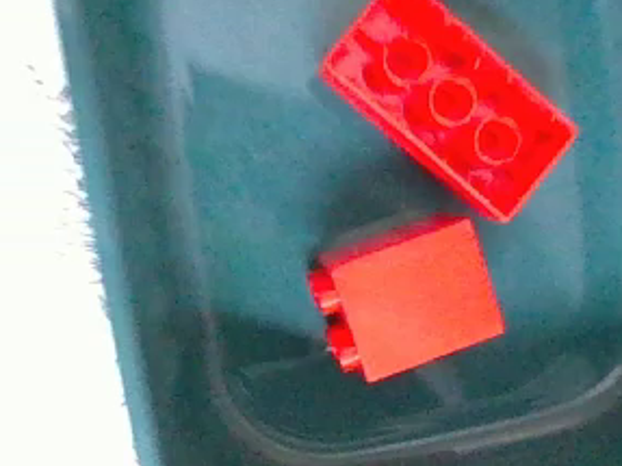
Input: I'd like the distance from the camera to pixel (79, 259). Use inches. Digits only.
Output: 9.4
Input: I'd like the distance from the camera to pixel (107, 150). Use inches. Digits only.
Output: 7.0
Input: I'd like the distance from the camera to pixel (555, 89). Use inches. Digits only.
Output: 9.6
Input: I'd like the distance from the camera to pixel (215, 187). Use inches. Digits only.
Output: 9.3
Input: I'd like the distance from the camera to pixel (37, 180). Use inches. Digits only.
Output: 9.3
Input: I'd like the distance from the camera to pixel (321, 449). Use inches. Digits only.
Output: 9.6
